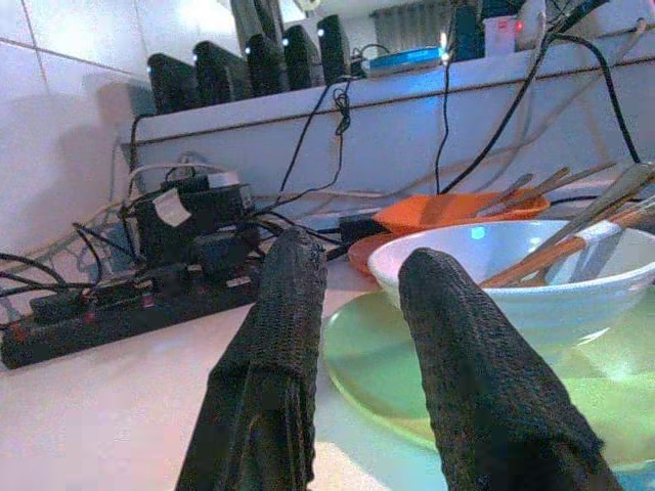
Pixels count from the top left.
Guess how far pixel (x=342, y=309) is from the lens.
Around 32.2 centimeters.
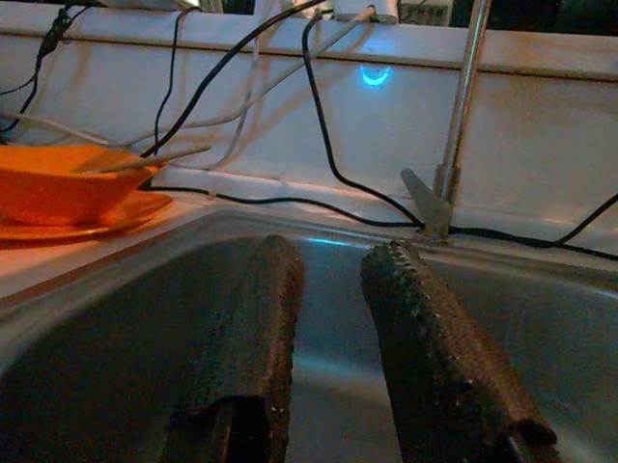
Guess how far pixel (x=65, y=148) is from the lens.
Around 44.7 centimeters.
